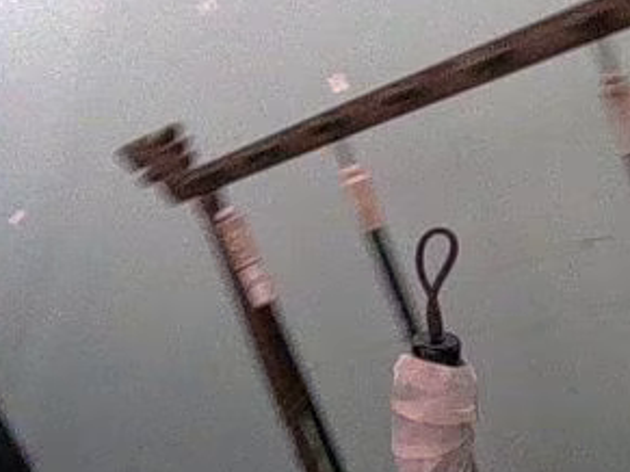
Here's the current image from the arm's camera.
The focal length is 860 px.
<question>What's nearer the camera in this picture, the spot at <358, 457> or the spot at <460, 457>?</question>
<answer>spot at <460, 457></answer>
<question>Distance of the spot at <514, 349> from the lens in mm? Leave out the unit.</question>
<answer>551</answer>
<question>Determine the distance from the spot at <514, 349> to the spot at <156, 377>. (in mm) Leave out the unit.</question>
<answer>394</answer>
<question>Q: distance between the spot at <460, 457> and the spot at <98, 22> in mm? Leave out the unit.</question>
<answer>621</answer>
<question>Answer this for the image: the spot at <410, 382> closer to the camera than the spot at <98, 22>?</question>
<answer>Yep.</answer>
<question>What's the depth to the spot at <533, 403> in mm? Leave out the unit.</question>
<answer>556</answer>
